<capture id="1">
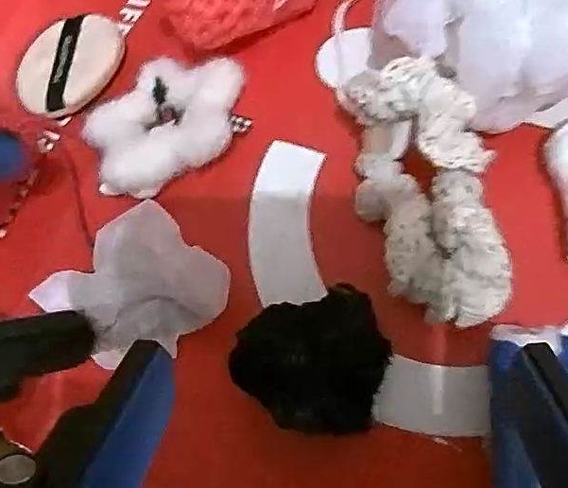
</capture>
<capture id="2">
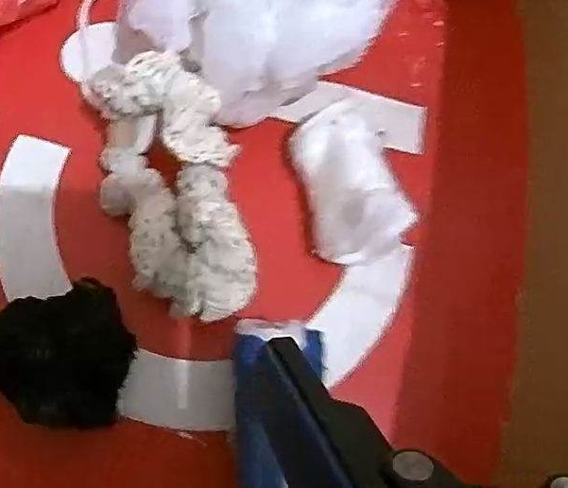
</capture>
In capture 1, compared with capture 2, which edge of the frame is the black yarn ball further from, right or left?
left
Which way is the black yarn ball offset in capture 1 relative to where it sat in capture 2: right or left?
right
